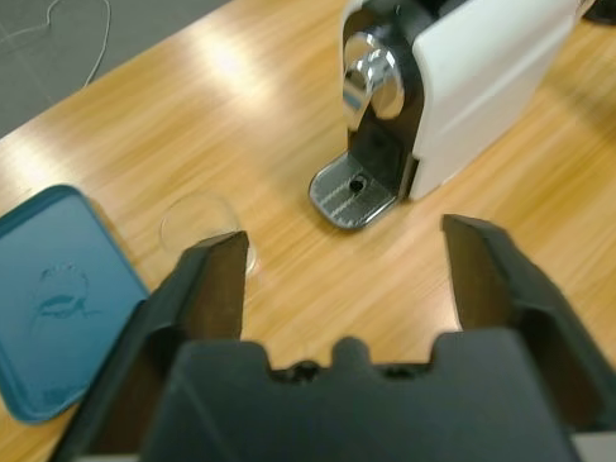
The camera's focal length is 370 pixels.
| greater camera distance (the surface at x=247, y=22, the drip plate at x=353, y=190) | the surface at x=247, y=22 |
